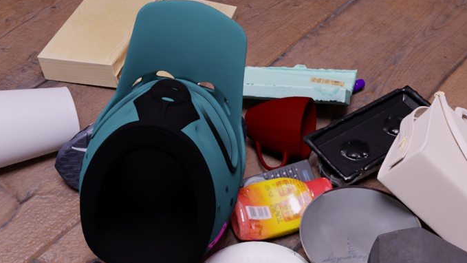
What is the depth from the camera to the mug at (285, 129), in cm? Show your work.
Opposite edges: (276, 98), (276, 168)
Physical size parallel to the image plane ~ 9.6 cm
Apparent size = 168 - 98 = 70 px
Focal length ~ 630 px
Depth = focal length * physical size / apparent size = 630 * 9.6 / 70 = 86.4 cm
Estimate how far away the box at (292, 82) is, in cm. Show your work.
Opposite edges: (244, 78), (354, 86)
Physical size parallel to the image plane ~ 16.7 cm
Apparent size = sqrt((354 - 244)**2 + (86 - 78)**2) = 110 px
Depth = focal length * physical size / apparent size = 630 * 16.7 / 110 = 95.6 cm
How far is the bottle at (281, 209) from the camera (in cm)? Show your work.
Opposite edges: (233, 211), (332, 188)
Physical size parallel to the image plane ~ 12.8 cm
Apparent size = sqrt((332 - 233)**2 + (211 - 188)**2) = 102 px
Depth = focal length * physical size / apparent size = 630 * 12.8 / 102 = 79.1 cm
